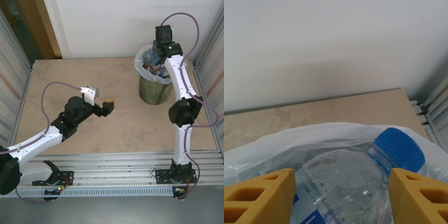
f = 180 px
I need to know: is the point at (284, 104) nearer the camera than the point at (232, 57) is? Answer: no
How far is the point at (409, 67) from where the picture was taken? Answer: 17.7 inches
what depth is the point at (265, 62) at Answer: 13.6 inches
how far between the point at (341, 58) and the point at (265, 62) Answer: 5.8 inches
please estimate depth for the point at (237, 84) Answer: 14.9 inches
What's the depth to the point at (310, 67)? Answer: 14.9 inches
